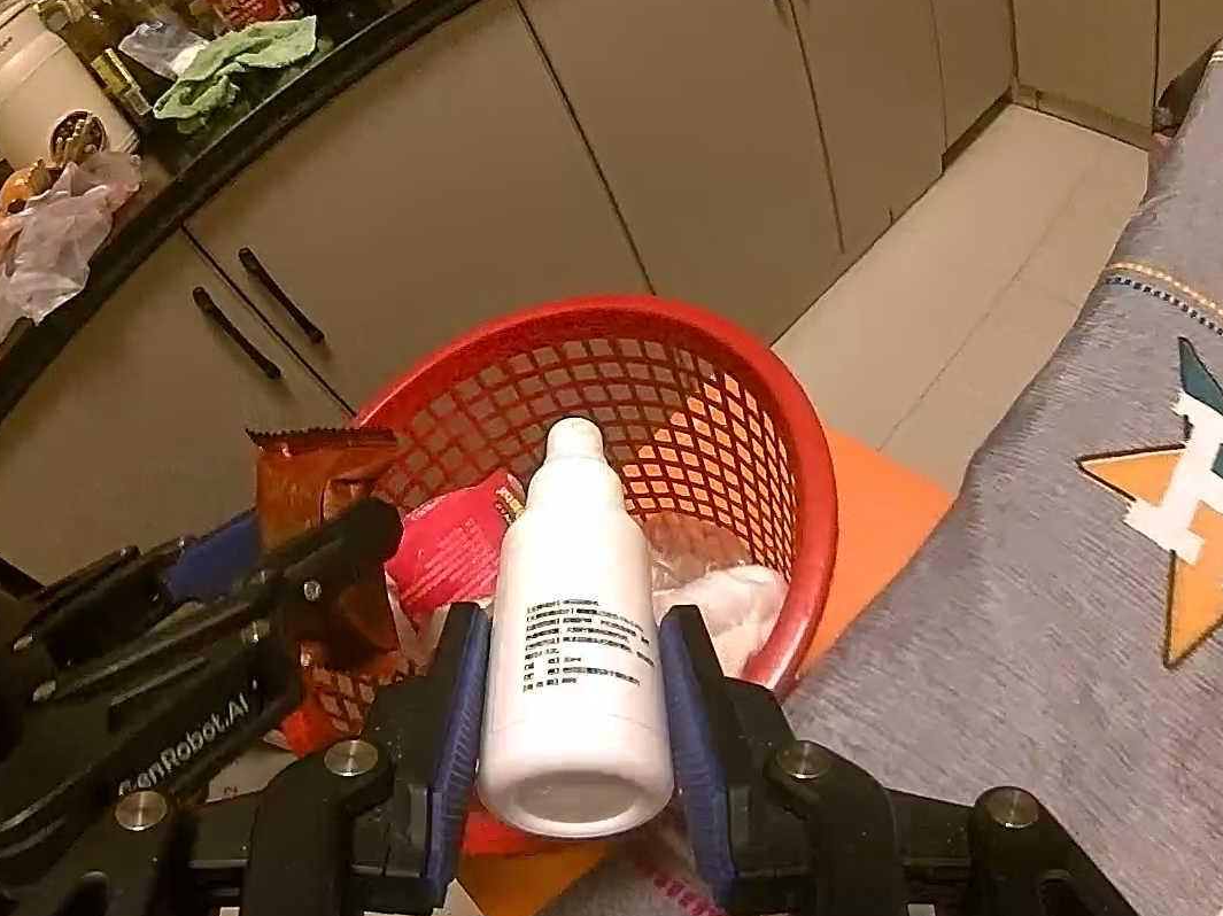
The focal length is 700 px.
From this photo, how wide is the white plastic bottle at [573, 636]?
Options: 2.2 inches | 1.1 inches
1.1 inches
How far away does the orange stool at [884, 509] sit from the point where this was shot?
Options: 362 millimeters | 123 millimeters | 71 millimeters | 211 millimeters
362 millimeters
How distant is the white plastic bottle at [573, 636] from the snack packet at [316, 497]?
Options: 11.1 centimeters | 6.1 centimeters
11.1 centimeters
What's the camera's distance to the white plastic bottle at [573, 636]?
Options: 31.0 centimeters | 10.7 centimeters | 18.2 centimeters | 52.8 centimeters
10.7 centimeters
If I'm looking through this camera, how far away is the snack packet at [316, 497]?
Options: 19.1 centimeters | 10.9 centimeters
19.1 centimeters
